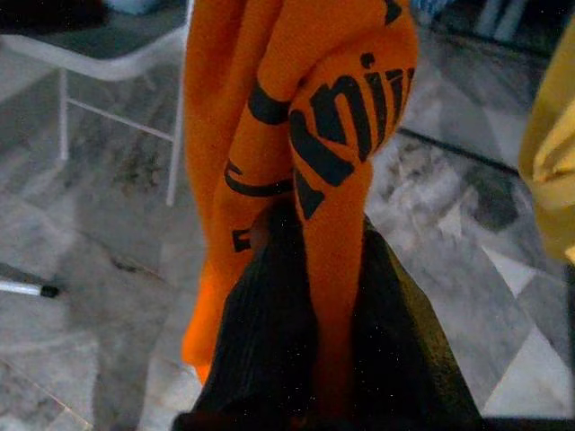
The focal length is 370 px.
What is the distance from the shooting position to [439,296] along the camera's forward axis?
0.809 meters

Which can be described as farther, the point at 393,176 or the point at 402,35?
the point at 393,176

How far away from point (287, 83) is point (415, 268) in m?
0.853

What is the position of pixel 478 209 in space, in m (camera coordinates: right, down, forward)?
(0.502, -0.006, 0.949)

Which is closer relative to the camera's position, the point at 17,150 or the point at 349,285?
the point at 349,285

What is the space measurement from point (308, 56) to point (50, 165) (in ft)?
3.860

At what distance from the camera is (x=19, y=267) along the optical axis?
83.5cm

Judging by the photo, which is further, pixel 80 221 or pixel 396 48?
pixel 80 221

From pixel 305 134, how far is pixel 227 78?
3.2 cm

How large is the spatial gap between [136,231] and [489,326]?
0.839 meters

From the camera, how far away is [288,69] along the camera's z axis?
62 millimetres

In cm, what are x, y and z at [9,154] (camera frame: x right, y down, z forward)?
(-80.1, -16.5, 104.3)

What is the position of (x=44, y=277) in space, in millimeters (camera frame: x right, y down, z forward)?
(-551, 150, 821)

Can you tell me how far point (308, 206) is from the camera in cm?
6.1

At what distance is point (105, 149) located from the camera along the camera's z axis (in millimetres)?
1065

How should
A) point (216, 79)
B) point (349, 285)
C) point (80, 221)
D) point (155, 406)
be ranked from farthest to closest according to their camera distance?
point (80, 221) → point (155, 406) → point (216, 79) → point (349, 285)

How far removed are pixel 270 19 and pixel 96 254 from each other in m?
0.920

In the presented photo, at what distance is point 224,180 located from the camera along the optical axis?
0.093 metres

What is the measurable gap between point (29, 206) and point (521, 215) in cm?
127.8

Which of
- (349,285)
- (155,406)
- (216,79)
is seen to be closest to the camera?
(349,285)

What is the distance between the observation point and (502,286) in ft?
2.713

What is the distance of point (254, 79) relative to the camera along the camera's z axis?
7.3 cm

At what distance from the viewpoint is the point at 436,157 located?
1062 millimetres
